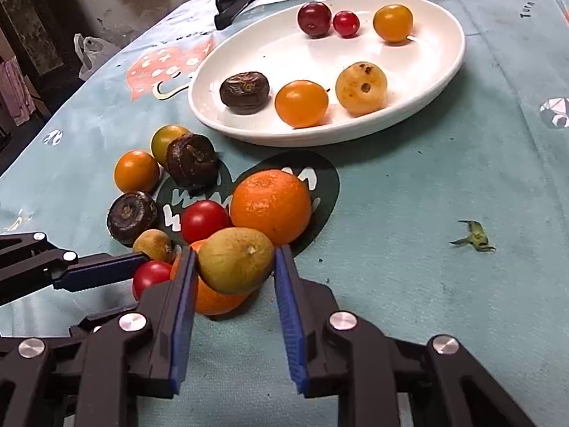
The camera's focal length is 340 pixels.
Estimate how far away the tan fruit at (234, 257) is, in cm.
12.1
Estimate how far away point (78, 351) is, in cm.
7.1
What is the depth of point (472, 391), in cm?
4.9
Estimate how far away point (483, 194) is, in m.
0.155
